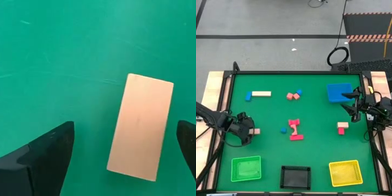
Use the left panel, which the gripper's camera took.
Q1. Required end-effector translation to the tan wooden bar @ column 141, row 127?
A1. Estimate: 0.8cm right, 0.6cm up and 0.6cm back.

